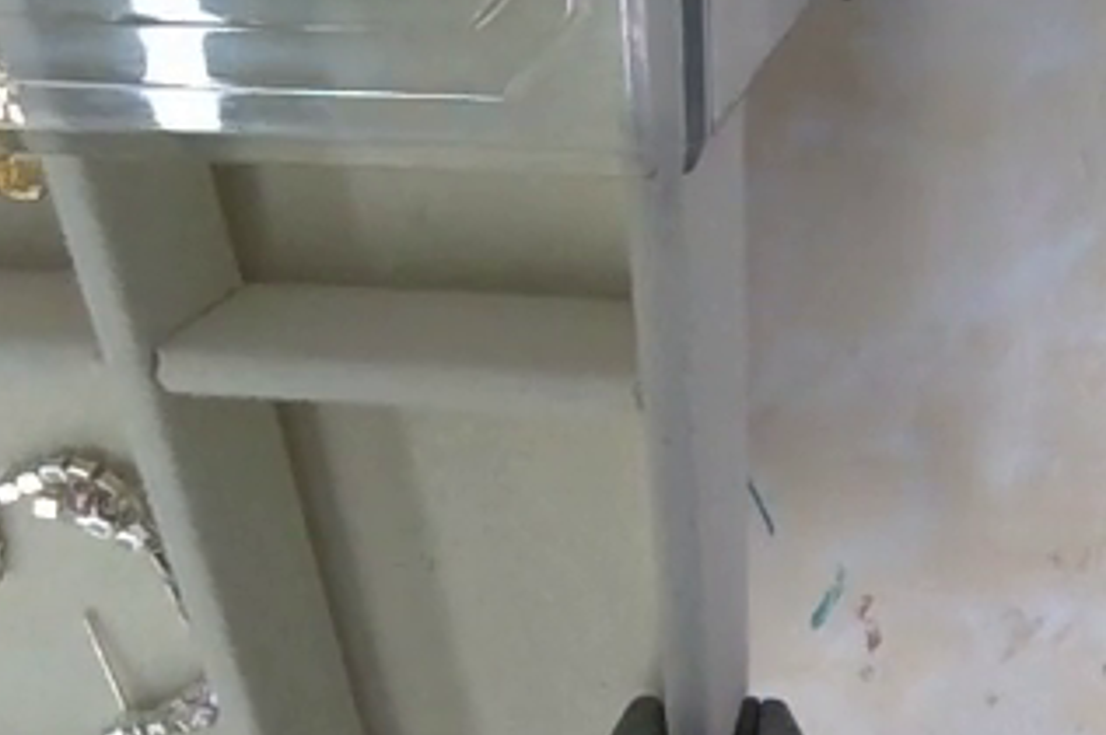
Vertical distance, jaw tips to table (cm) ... 7.4
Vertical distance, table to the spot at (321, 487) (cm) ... 7.5
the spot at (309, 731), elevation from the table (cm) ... 8.1
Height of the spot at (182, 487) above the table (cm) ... 8.8
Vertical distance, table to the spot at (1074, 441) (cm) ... 0.0
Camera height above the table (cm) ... 19.2
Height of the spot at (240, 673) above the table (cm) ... 8.7
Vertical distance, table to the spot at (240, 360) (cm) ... 8.7
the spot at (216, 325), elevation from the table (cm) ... 8.3
